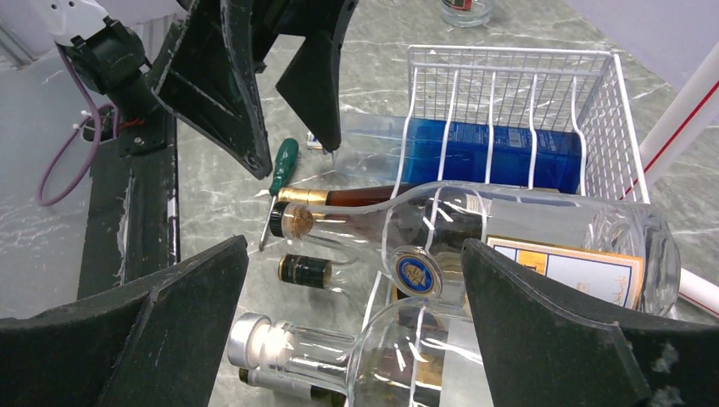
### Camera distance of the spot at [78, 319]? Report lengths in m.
Relative to the camera, the spot at [78, 319] sits at a depth of 0.069 m.

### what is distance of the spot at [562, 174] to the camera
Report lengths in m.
Measured from the camera, the spot at [562, 174] is 0.381 m away.

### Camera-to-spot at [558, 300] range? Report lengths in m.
From where the picture was taken, the spot at [558, 300] is about 0.082 m away.

